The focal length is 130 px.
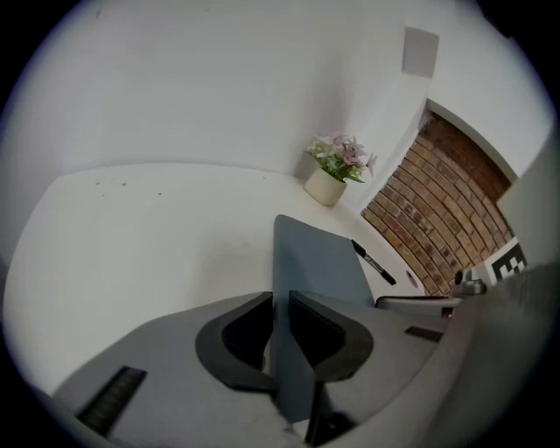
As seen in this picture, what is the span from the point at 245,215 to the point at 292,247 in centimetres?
8.1

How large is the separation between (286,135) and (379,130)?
481 millimetres

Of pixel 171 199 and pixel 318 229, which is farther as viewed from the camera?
pixel 318 229

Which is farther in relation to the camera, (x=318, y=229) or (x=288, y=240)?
(x=318, y=229)

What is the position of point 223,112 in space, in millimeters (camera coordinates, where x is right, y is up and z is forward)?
(-106, 206, 191)

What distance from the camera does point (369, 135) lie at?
46.6cm

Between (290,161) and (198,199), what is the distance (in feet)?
0.988

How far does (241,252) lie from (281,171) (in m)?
0.319

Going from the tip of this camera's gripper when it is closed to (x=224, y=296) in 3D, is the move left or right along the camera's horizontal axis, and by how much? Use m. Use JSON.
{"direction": "left", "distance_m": 0.056}

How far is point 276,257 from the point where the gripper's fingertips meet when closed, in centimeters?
4.3

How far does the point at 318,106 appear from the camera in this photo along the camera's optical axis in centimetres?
28.2

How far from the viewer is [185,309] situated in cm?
7.6

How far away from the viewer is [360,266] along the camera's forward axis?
0.641 ft

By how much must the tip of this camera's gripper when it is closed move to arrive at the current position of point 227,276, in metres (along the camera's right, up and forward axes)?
(-0.057, 0.003, 0.003)

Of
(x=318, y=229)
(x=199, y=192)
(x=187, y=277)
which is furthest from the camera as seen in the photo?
(x=318, y=229)

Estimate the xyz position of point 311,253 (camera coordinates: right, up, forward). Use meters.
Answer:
(0.041, -0.040, 0.166)

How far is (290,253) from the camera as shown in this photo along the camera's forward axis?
0.153 metres

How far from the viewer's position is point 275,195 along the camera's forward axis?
10.61 inches

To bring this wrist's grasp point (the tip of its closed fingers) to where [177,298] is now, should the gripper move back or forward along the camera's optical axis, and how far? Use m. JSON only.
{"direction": "back", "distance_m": 0.032}

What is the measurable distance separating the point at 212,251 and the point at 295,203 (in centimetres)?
20.3

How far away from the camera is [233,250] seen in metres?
0.135

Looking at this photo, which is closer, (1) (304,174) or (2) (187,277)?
(2) (187,277)

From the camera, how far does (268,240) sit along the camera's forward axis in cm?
16.9

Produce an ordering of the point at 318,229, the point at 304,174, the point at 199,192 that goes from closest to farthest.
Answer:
the point at 199,192 < the point at 318,229 < the point at 304,174

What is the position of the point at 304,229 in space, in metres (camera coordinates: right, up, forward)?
(0.037, -0.011, 0.198)

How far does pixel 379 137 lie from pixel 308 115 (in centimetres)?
40.6

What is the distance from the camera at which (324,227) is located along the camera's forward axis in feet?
0.868
